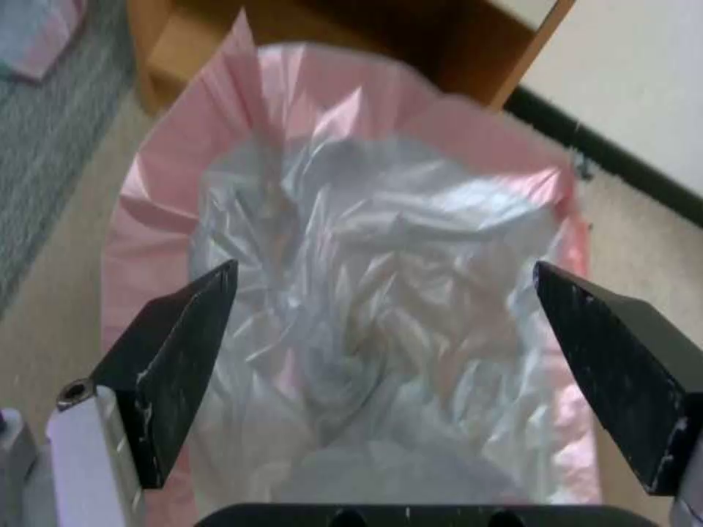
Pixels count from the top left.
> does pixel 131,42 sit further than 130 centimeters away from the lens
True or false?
False
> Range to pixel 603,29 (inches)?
Approx. 25.1 inches
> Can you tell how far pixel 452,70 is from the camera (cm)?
Approx. 51.8 centimeters
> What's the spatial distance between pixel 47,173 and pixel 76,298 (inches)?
Approx. 5.0 inches
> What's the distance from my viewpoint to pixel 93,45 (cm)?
Approx. 48.8 centimeters
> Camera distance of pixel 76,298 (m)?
Approx. 0.385 meters
